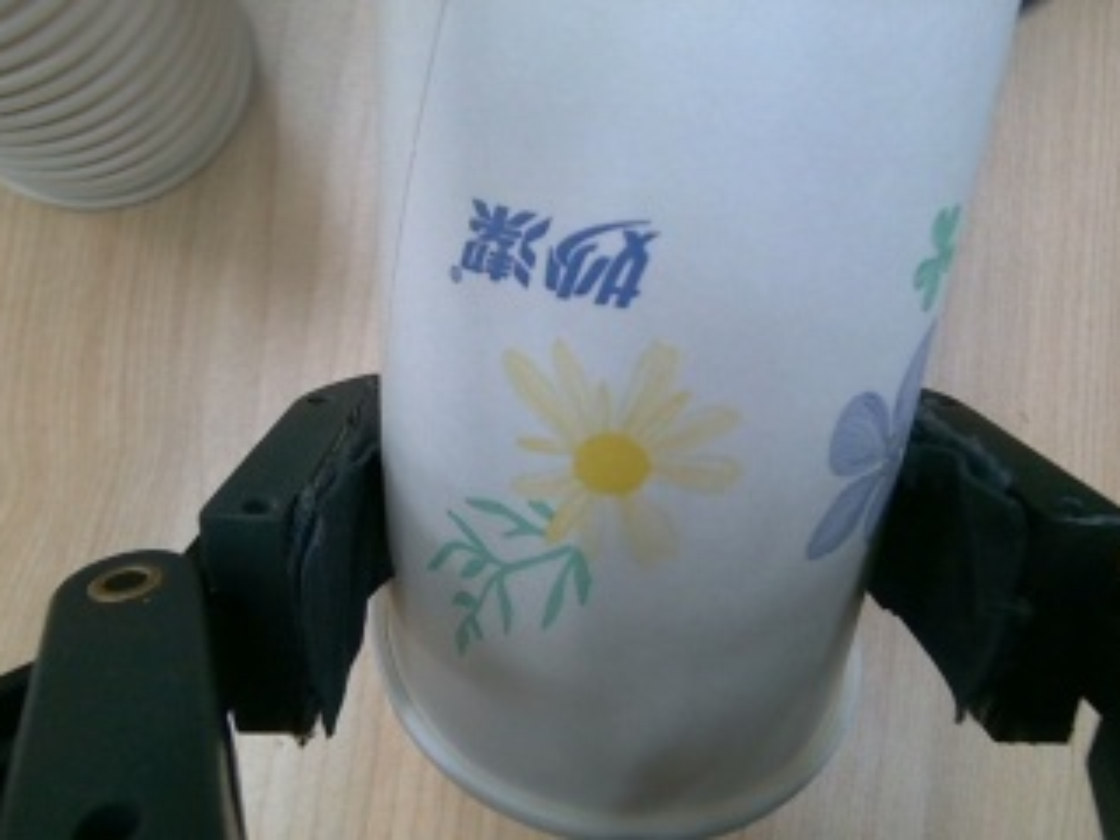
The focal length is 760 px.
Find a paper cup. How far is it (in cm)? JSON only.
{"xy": [680, 176], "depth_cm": 5.9}
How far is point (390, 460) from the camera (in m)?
0.085
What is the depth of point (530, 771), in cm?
8.6
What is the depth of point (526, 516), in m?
0.074
